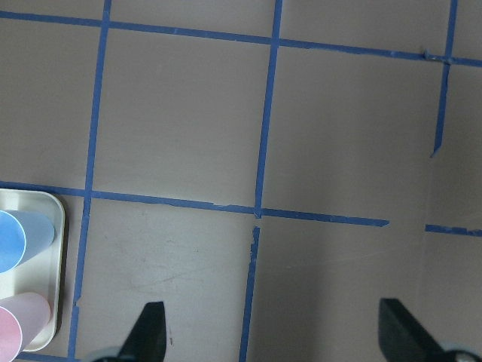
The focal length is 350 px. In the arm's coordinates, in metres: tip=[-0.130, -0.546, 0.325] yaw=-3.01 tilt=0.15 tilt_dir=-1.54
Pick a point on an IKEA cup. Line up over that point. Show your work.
IKEA cup: pixel (27, 231)
Going straight down, the gripper lands at: (250, 232)
Gap right in the image ~ -0.265 m
Gap up in the image ~ 0.014 m
Image right, in the arm's axes = (cos(yaw), sin(yaw)) = (cos(-3.01), sin(-3.01)) = (-0.991, -0.131)
Image up, in the arm's axes = (-sin(yaw), cos(yaw)) = (0.131, -0.991)
Move = gap right * image right + gap up * image up = -0.265 * (-0.991, -0.131) + 0.014 * (0.131, -0.991) = (0.264, 0.021) m
Goal = tip + move = (-0.130, -0.546) + (0.264, 0.021) = (0.134, -0.525) m
Length of the move = sqrt(0.264**2 + 0.021**2) = 0.265 m
Lined up already (within 0.02 m)? 0.265 >= 0.02, so no
